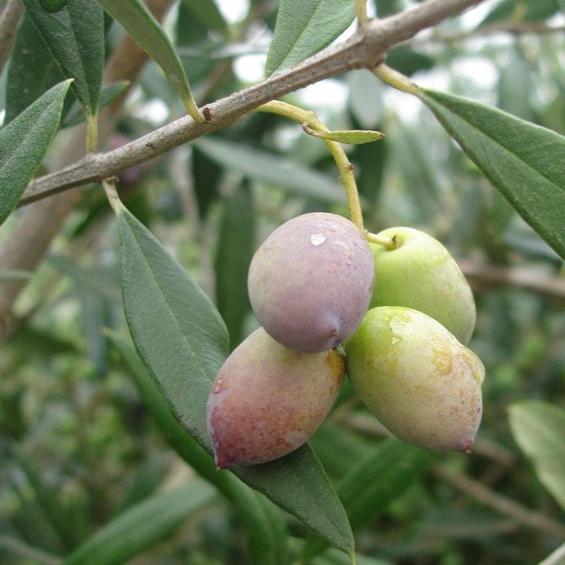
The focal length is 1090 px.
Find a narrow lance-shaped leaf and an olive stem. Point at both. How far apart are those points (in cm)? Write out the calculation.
Narrow lance-shaped leaf: at (195, 368), depth ~ 14.6 cm
Olive stem: at (332, 146), depth ~ 15.0 cm
Offset in the image plane ~ 3.5 cm
Depth offset = 15.0 - 14.6 = 0.4 cm
Distance = sqrt(offset in the image plane**2 + depth offset**2) = sqrt(3.5**2 + 0.4**2) = 3.5 cm
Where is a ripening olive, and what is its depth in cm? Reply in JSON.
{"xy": [416, 378], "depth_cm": 13.3}
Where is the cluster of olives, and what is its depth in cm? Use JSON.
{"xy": [374, 336], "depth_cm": 13.7}
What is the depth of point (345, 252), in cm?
13.0
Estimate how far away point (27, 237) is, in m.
0.21
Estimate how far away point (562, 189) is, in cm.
14.2
